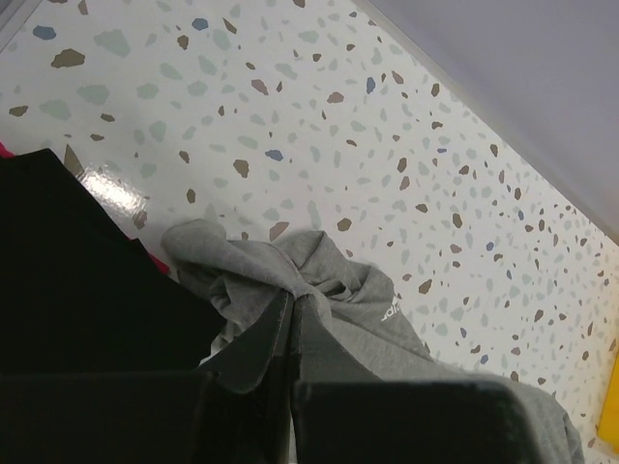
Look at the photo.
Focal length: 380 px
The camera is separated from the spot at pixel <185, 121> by 359 mm.
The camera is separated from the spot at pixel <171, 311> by 270 mm.
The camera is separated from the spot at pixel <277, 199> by 397 mm.
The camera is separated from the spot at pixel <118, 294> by 260 mm.
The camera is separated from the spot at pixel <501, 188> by 541 mm.
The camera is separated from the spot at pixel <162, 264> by 343 mm.
